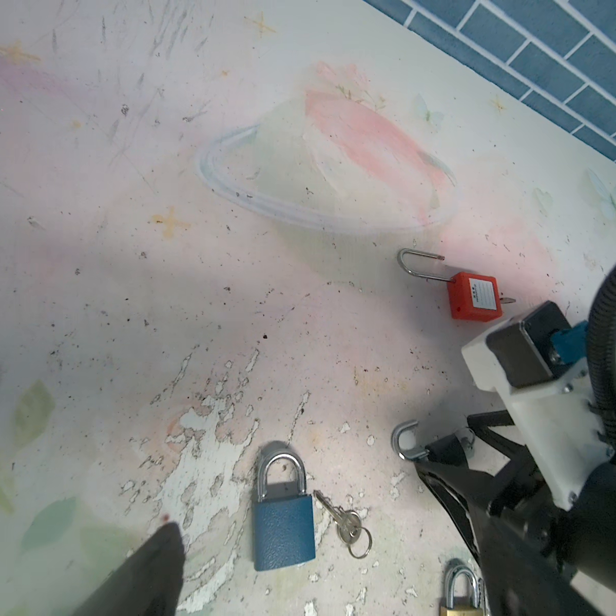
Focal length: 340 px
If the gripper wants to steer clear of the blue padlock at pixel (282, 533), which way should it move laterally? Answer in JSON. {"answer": "right"}
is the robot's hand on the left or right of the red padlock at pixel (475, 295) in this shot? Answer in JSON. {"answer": "left"}
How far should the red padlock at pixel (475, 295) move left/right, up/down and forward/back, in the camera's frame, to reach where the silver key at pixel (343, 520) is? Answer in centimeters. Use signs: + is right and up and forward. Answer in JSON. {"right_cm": -12.7, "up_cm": -15.3, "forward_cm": -8.6}
